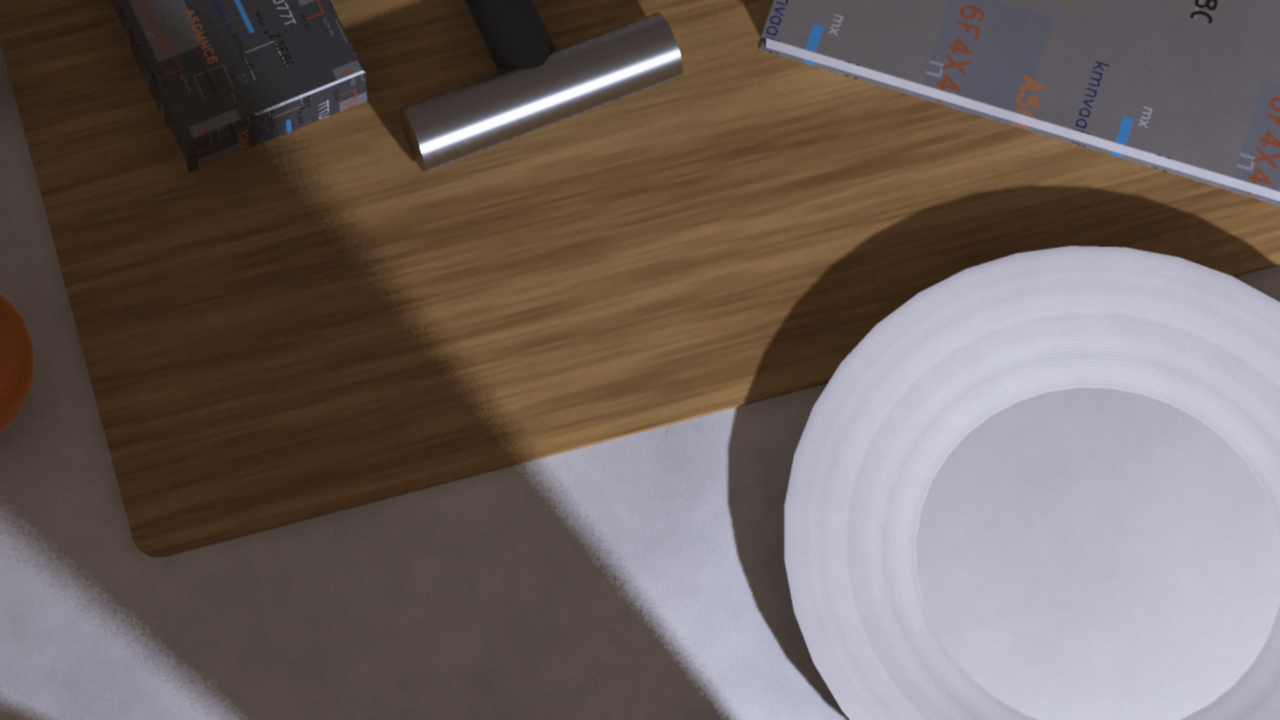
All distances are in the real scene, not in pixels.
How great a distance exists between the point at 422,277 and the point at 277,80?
95mm

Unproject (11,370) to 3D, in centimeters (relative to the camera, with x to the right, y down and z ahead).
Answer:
(-23.5, 0.4, 165.7)

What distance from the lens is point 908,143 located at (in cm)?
175.5

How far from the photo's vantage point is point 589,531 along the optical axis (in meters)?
1.69

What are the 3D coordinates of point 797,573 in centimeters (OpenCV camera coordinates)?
(5.9, 8.0, 166.2)

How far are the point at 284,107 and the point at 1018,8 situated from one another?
295 mm

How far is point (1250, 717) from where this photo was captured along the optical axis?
166.0 cm

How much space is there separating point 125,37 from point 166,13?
3.0cm

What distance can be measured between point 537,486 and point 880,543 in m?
0.13

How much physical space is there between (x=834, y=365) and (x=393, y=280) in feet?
0.57

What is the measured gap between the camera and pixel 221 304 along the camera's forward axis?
5.642 feet

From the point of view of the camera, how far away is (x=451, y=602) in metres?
1.68

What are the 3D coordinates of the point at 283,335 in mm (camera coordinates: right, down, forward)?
(-138, -9, 1715)

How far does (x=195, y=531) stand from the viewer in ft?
5.52

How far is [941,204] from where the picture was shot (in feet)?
5.73

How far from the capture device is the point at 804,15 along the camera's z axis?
1762 mm

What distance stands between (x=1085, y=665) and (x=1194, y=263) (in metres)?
0.17

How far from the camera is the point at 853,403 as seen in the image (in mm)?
1693
